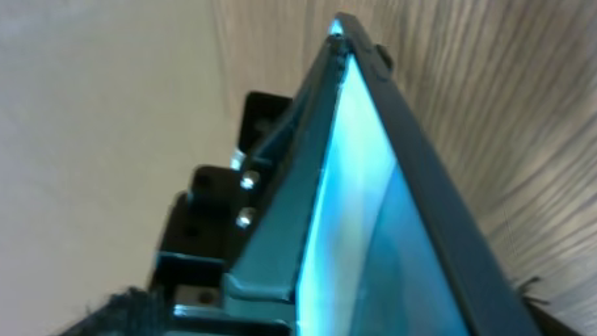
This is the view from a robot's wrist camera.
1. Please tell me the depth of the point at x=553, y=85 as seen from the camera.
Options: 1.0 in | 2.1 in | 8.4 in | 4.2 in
8.4 in
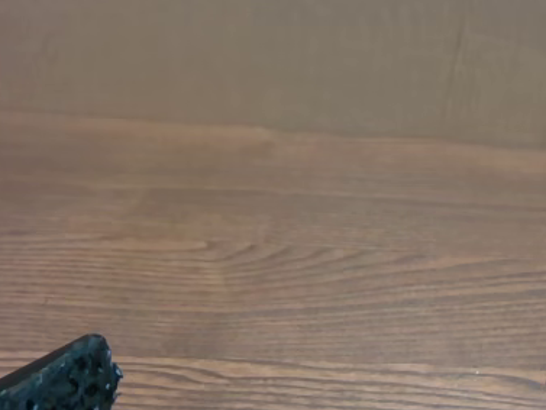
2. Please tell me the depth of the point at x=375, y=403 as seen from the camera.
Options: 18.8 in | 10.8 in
10.8 in
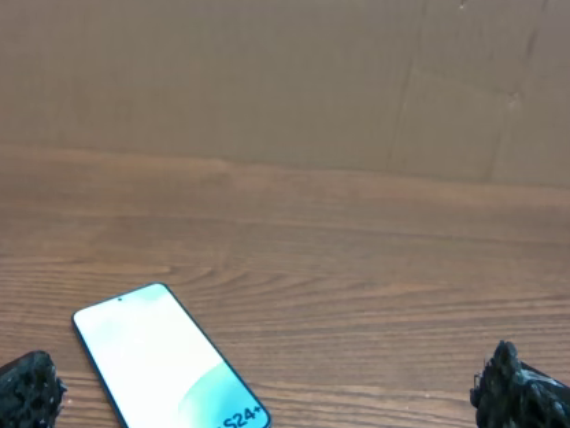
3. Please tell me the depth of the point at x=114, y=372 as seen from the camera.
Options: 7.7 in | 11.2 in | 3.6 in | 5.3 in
11.2 in
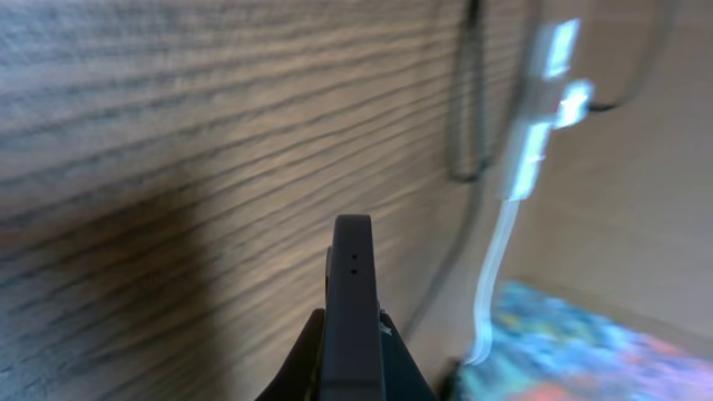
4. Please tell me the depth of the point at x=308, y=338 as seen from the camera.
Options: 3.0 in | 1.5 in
3.0 in
